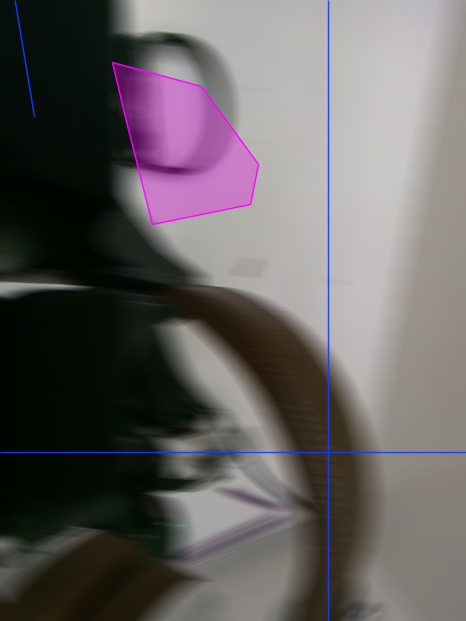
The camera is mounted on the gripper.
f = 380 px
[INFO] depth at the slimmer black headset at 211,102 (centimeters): 47.6
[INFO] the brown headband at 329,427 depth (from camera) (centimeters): 9.8
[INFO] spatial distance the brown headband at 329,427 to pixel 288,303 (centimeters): 52.5
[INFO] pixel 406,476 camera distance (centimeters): 71.8
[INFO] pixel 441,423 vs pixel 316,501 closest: pixel 316,501
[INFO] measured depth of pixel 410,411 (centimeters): 69.7
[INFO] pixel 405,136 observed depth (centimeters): 60.0
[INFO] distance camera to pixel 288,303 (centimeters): 61.7
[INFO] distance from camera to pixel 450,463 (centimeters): 62.5
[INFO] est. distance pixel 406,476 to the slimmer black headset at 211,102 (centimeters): 72.2
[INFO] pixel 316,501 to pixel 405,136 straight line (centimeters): 65.6
